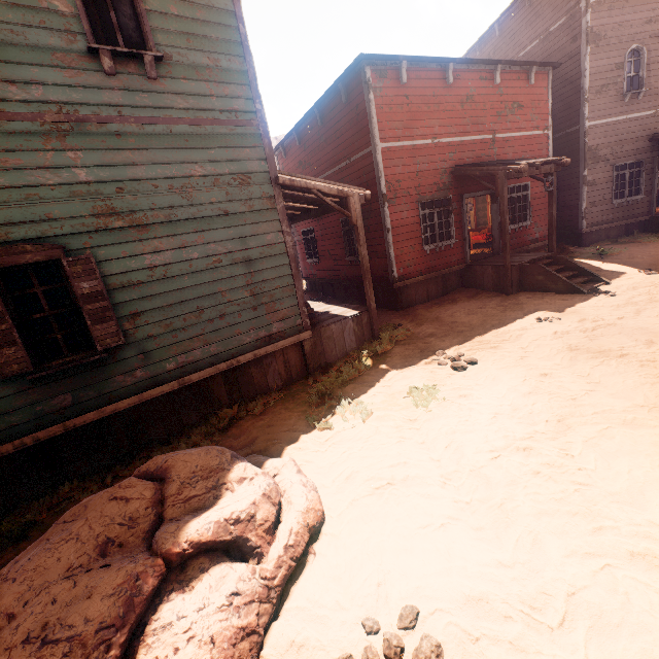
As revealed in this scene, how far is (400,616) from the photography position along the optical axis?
2.50 metres

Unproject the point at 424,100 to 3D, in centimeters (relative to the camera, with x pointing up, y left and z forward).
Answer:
(687, -285, 988)

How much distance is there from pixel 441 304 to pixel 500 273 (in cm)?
204

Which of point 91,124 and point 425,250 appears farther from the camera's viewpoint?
point 425,250

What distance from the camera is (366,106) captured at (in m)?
9.27

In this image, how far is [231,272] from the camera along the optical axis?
5992 mm

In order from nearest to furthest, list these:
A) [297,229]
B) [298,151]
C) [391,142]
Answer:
[391,142]
[298,151]
[297,229]

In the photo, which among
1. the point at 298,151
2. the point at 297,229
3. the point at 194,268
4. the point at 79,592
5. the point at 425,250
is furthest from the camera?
the point at 297,229

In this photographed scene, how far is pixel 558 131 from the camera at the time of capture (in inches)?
556

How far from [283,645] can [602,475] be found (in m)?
3.43

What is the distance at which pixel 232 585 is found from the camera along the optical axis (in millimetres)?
2600

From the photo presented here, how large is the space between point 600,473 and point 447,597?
7.13 feet

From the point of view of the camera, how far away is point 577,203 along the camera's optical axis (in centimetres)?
1396

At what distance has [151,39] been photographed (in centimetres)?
488

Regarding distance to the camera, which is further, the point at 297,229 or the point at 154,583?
the point at 297,229

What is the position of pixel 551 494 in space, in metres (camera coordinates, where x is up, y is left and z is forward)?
(-1.67, -2.24, 3.33)

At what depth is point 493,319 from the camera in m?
8.31

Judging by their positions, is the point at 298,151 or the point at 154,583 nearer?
the point at 154,583

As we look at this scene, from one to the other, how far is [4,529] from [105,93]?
19.7ft

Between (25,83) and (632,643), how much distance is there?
8091mm

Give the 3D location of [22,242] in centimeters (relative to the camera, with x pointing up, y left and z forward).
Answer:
(115, 405, 434)

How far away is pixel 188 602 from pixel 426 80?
12605mm

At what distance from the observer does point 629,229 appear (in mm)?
14367
